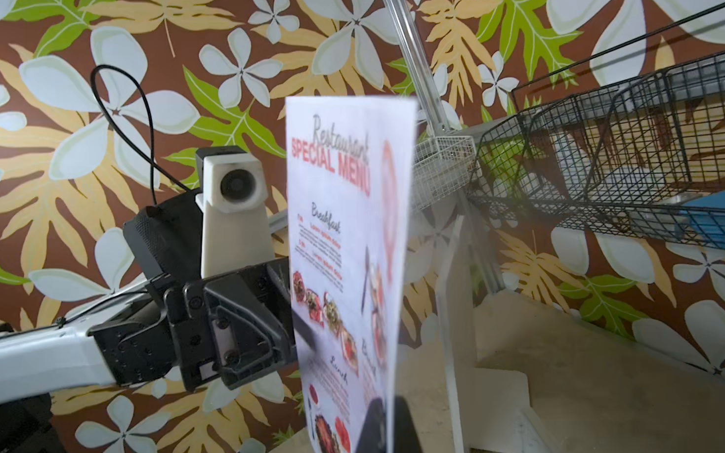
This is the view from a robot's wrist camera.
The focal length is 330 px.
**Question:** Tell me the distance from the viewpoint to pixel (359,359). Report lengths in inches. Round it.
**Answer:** Around 5 in.

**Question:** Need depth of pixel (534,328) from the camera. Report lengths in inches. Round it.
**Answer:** Around 26 in.

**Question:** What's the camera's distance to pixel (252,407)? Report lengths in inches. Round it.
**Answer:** Around 30 in.

